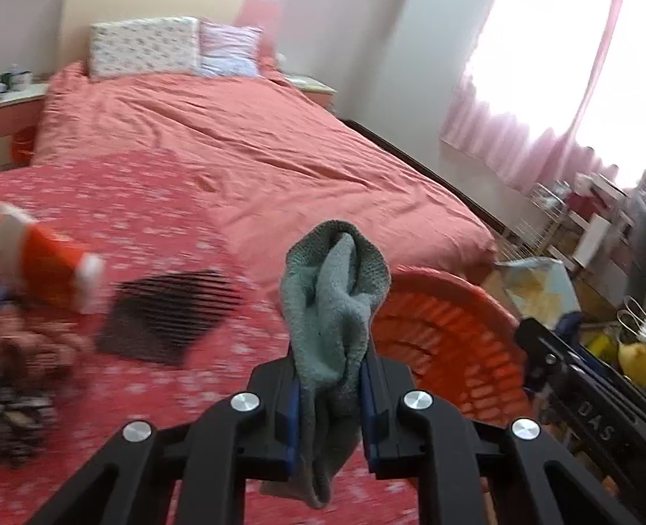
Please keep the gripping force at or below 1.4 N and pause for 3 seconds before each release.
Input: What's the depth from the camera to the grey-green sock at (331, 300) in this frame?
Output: Around 10.5 cm
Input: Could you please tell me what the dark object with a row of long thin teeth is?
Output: It appears to be a dark comb with long teeth.
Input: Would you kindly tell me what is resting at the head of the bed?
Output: Two pillows.
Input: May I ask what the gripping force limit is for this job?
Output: 1.4 N
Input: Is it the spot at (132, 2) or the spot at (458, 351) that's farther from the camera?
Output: The spot at (132, 2)
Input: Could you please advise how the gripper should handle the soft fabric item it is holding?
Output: Keep a gentle, steady grip on the fabric and lift it clear so it doesn't snag on anything nearby.
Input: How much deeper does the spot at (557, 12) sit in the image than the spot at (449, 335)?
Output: Around 103.3 cm
